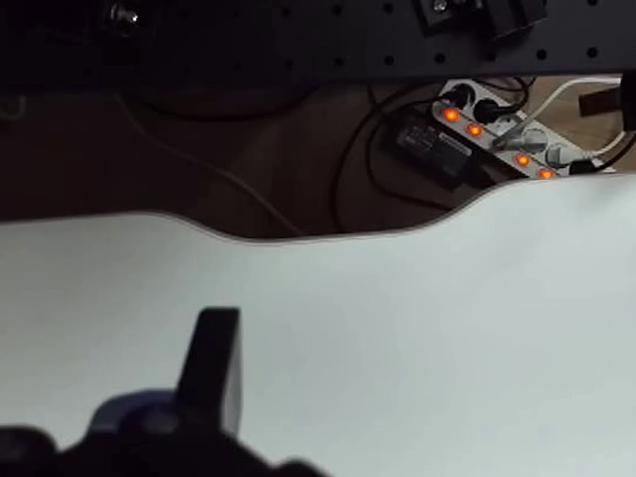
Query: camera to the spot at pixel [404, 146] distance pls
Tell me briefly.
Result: That's 142.1 cm.
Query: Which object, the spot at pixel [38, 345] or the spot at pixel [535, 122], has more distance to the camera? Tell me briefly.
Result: Probably the spot at pixel [535, 122].
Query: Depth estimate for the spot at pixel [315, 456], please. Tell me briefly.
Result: Depth: 65.1 cm.
